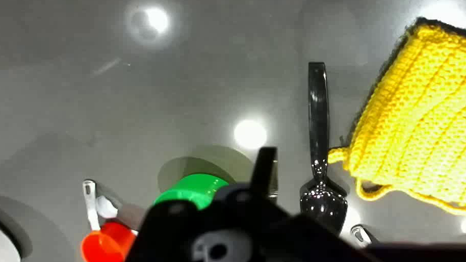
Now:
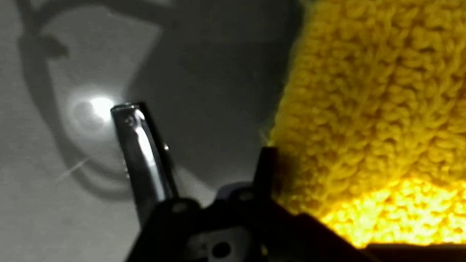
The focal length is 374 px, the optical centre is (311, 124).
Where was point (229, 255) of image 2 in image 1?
on the gripper
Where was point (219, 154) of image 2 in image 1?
[352, 92]
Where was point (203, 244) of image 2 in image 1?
on the gripper
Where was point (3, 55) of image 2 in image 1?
[265, 35]
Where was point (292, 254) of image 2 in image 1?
on the gripper
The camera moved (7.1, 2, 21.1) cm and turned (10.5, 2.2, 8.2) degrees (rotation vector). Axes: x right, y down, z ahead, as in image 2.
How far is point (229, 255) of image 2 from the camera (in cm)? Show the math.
In image 1: it moves with the camera, so can't triangulate
Estimated depth ≈ 11.4 cm
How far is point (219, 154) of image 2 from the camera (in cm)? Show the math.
In image 1: (352, 92)
Lens distortion: small
Corrected for the turn = (352, 92) rotated by (-10.5, -2.2, -8.2) degrees = (337, 156)
Shift in x = 337 - 219 = 118 px
Pixels from centre = 337 - 311 = 26 px
Depth = (focal length · move right - pixels from centre · move ahead) / shift = (374 · 7.1 - 26 · 21.1) / 118 = (2655.4 - 548.6) / 118 = 2106.8 / 118 = 17.9 cm
